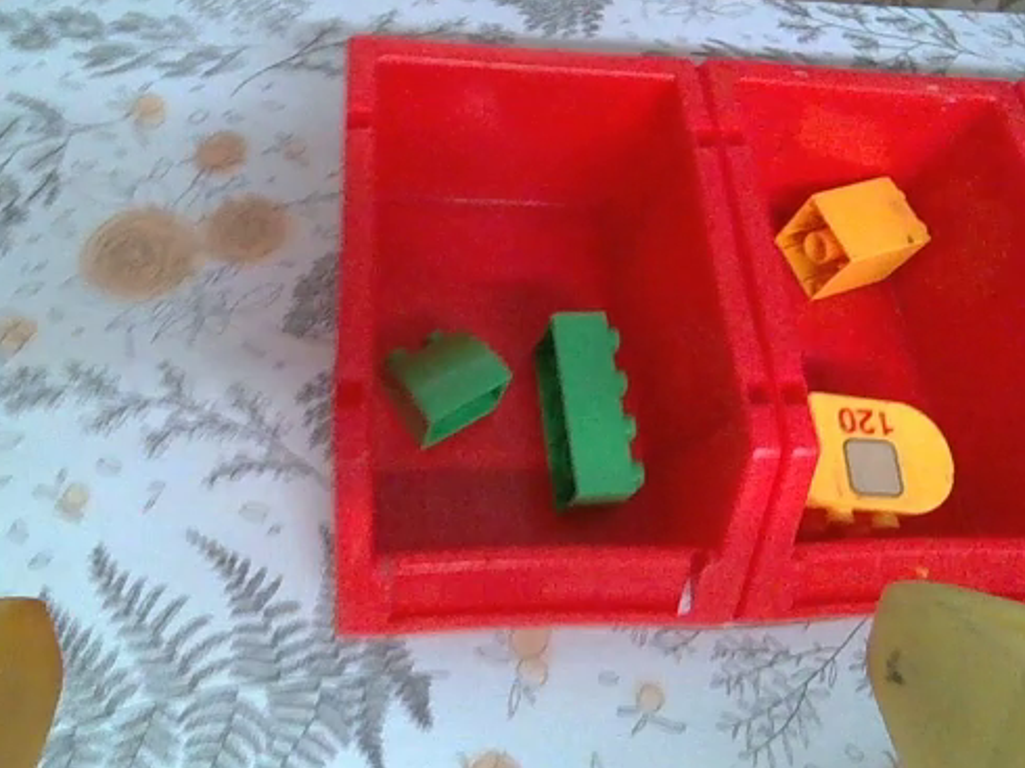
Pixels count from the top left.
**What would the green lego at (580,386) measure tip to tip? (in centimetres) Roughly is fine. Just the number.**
6

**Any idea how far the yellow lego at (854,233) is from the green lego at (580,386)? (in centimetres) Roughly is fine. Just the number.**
13

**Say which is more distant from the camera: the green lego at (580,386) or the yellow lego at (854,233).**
yellow lego

